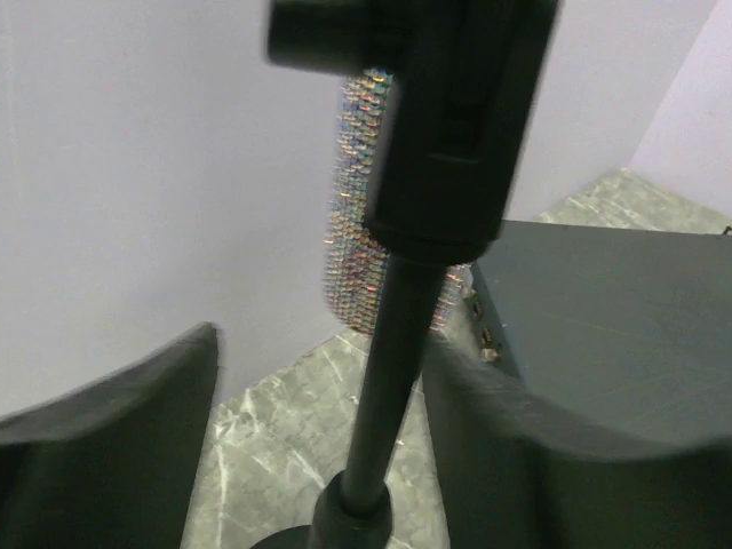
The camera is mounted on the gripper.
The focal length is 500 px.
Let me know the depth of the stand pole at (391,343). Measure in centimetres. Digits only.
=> 8.7
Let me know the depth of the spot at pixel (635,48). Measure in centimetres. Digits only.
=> 54.4
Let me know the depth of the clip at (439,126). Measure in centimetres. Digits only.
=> 6.6
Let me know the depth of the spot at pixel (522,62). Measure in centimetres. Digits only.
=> 6.3
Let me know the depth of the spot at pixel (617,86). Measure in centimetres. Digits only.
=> 56.4
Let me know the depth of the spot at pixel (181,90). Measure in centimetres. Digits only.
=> 20.5
